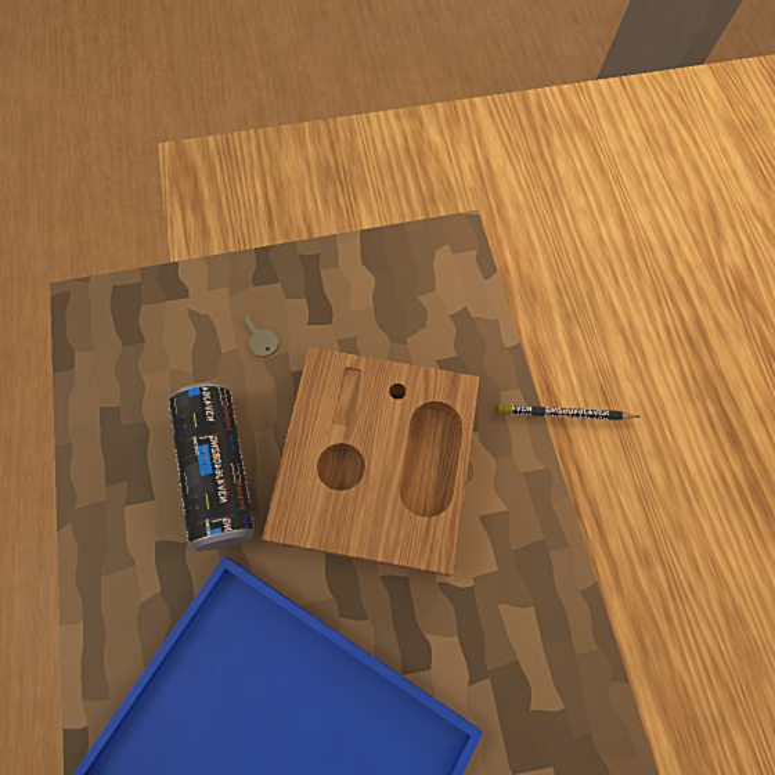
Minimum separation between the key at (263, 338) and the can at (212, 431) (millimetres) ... 50 mm
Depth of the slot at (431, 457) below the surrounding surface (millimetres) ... 24 mm
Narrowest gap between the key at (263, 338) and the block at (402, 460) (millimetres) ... 36 mm
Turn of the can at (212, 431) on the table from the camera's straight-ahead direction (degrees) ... 18 deg
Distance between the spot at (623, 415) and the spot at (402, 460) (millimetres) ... 213 mm
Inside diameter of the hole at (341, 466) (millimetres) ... 41 mm
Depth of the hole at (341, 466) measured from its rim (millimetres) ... 25 mm
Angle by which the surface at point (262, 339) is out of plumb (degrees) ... 90 deg
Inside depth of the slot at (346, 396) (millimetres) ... 4 mm
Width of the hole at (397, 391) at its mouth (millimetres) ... 15 mm
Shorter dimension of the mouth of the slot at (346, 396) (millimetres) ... 15 mm
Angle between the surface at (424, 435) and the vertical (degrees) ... 90 deg
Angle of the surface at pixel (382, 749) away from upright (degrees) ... 90 deg
